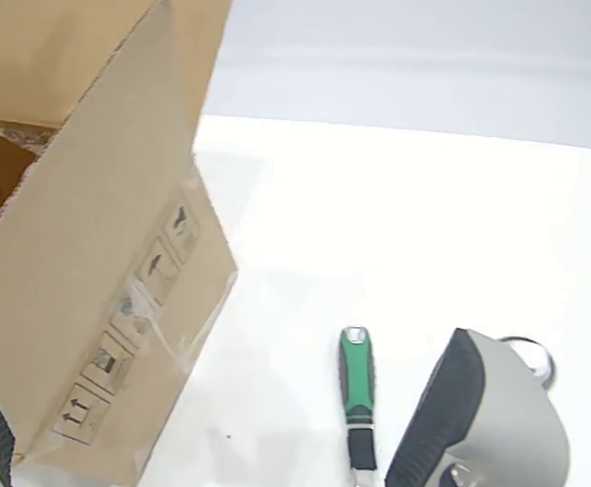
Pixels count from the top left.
The scene depth at the spot at (292, 161) is 0.522 metres.
The scene depth at the spot at (468, 225) is 0.459 metres.
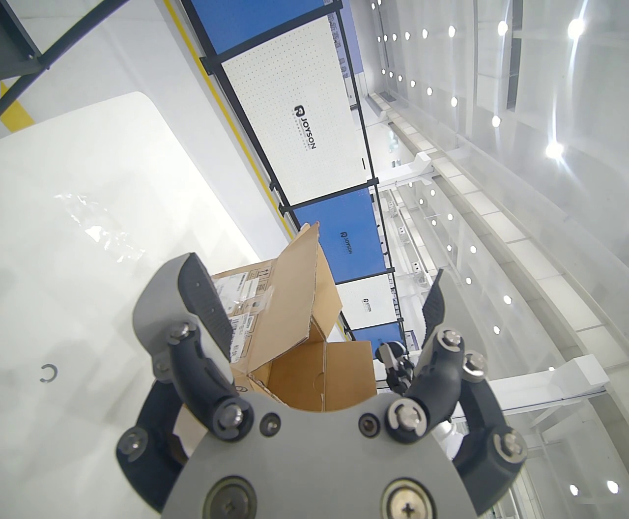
The scene depth at the spot at (322, 61) is 1.889 metres.
The scene depth at the spot at (270, 182) is 2.621 metres.
